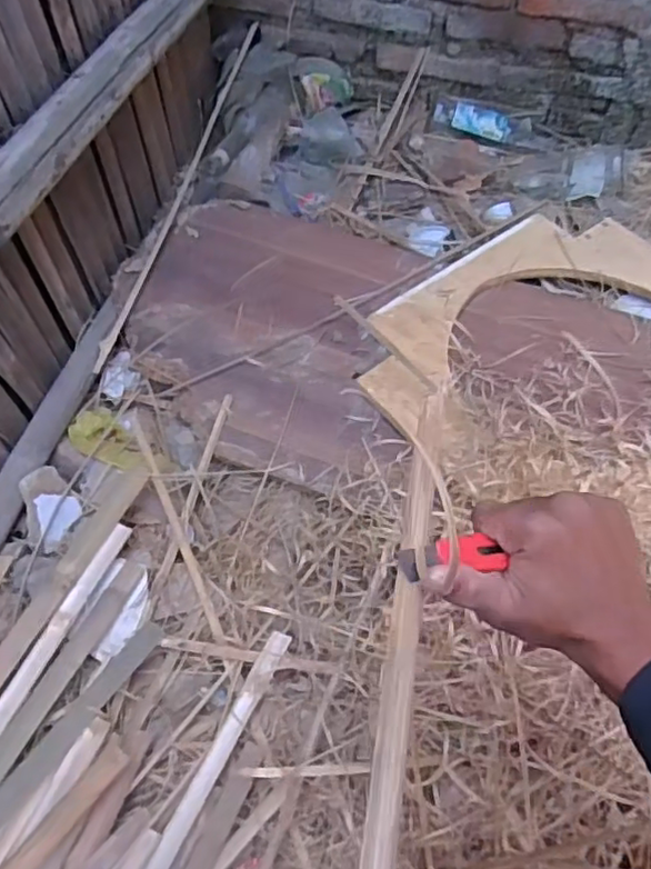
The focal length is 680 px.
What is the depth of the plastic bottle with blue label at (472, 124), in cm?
122.2
